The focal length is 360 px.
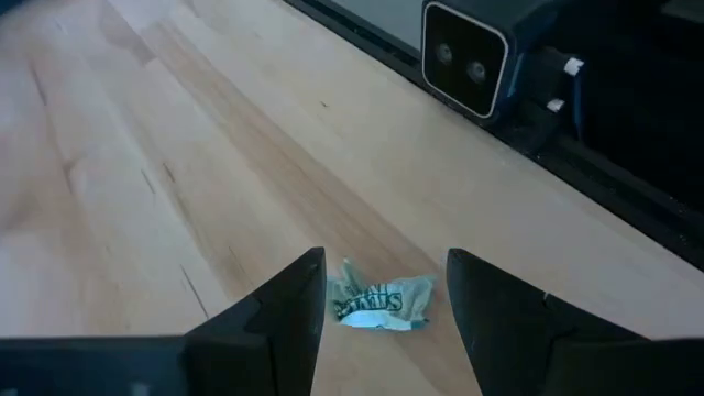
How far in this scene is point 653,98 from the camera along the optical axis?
0.161 meters

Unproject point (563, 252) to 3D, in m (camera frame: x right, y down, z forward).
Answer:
(0.081, 0.020, 0.138)

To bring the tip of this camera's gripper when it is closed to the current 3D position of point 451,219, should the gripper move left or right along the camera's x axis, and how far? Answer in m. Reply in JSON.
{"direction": "right", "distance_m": 0.032}

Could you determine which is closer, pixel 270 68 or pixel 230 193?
pixel 230 193

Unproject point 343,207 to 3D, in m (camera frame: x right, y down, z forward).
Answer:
(-0.005, 0.003, 0.168)

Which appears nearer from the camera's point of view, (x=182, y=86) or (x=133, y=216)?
(x=133, y=216)

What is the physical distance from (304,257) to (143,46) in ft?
0.877

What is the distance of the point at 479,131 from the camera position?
0.567ft

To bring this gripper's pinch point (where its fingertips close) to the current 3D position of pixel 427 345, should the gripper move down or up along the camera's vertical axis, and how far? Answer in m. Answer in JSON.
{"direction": "down", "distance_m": 0.035}

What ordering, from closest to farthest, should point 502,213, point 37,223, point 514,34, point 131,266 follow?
point 514,34
point 502,213
point 131,266
point 37,223

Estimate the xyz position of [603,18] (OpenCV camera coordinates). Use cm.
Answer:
(13.5, -9.9, 19.1)

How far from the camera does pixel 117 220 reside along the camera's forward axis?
0.193 meters

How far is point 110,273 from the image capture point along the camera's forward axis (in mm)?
178

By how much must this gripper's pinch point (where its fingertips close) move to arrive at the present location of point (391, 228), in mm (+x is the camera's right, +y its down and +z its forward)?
(6, -7, 49)

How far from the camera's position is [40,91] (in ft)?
0.889

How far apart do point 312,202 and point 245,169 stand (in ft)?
0.152

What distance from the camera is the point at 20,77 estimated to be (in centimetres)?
28.6

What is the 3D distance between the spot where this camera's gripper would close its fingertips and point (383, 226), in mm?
50

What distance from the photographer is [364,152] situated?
7.14 inches

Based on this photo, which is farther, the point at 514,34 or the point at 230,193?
the point at 230,193

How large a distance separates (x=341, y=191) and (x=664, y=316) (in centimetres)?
13.2

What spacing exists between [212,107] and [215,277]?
4.47 inches

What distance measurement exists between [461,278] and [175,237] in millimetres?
147

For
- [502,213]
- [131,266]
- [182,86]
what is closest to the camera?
[502,213]

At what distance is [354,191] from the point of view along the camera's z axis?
0.561ft

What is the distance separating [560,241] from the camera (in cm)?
14.0

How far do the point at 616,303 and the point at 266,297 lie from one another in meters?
0.125
